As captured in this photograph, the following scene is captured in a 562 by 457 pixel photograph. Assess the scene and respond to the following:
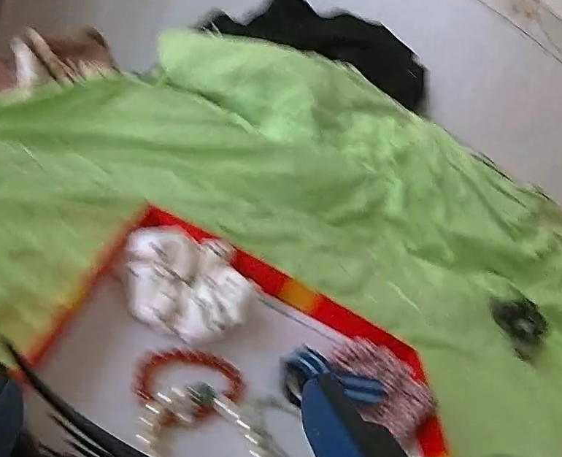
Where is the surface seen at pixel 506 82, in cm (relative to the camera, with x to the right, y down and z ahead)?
(52.9, -32.7, 89.3)

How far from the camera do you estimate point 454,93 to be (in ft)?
3.02

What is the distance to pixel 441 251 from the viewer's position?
0.67m

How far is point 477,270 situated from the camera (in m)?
0.67

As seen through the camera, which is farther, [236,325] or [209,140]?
[209,140]

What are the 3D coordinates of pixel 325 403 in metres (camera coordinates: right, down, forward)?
(0.012, 0.040, 0.100)

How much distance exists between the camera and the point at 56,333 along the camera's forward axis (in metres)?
0.20

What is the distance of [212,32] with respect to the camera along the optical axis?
74.8 centimetres

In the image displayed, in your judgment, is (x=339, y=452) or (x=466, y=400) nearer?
(x=339, y=452)

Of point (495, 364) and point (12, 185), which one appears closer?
point (12, 185)

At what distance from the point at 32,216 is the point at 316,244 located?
31.9 cm

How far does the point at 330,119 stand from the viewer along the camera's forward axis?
0.68 m

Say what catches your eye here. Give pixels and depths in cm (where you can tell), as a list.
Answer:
- white scrunchie (190, 287): 27.2 cm
- red-rimmed white tray (245, 264)
- red bead bracelet (186, 368)
- pearl bracelet (252, 448)
- dark hair tie (518, 320)

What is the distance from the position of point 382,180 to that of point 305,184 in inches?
5.83

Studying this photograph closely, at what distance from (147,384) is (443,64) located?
92.0 centimetres

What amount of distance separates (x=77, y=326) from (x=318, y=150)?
0.45 metres

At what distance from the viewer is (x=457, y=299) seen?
0.59 metres

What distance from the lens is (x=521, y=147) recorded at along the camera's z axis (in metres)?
0.94
